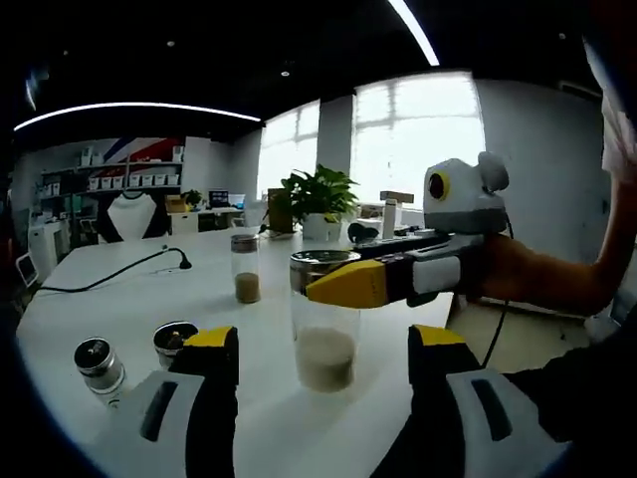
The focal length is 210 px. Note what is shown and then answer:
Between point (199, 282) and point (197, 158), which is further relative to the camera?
point (197, 158)

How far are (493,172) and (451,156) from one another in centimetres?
226.0

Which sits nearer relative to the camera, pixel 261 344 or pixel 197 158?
pixel 261 344

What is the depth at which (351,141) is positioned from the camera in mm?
2594

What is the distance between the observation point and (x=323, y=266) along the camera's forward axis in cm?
13.0

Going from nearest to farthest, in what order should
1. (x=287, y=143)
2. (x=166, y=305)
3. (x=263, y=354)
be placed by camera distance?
(x=263, y=354) → (x=166, y=305) → (x=287, y=143)

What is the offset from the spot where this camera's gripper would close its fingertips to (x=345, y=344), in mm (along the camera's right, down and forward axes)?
(18, 29, 15)

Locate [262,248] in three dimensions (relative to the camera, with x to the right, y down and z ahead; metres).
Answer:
(-0.241, 0.045, 0.779)

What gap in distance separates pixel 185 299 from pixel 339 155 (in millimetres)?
2752

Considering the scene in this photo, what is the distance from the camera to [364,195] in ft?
8.646

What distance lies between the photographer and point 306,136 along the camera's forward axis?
3.193 meters

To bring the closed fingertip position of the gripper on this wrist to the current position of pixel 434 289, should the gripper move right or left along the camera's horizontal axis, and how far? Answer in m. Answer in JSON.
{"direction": "right", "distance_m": 0.069}

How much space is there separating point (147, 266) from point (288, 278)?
0.436 metres

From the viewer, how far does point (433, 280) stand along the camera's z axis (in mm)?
110

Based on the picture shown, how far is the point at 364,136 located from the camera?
2527 mm

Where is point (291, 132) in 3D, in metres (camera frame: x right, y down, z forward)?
(-0.613, -1.875, 3.420)

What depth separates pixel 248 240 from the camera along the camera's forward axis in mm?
342

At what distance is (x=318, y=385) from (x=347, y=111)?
309.3 centimetres

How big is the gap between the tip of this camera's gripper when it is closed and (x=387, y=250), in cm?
8.6

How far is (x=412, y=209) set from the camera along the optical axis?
7.330 ft

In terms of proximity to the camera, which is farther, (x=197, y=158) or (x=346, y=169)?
(x=197, y=158)

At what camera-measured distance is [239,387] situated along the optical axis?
0.165 meters

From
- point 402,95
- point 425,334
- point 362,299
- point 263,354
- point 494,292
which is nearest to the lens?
point 425,334

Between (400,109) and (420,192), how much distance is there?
110.0 cm

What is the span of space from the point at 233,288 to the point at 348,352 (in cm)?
34.5

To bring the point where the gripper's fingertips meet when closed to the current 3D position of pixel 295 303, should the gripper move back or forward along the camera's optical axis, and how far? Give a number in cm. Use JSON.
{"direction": "forward", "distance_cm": 2.0}

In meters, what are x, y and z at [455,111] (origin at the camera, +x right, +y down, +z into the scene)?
(1.453, -1.401, 1.681)
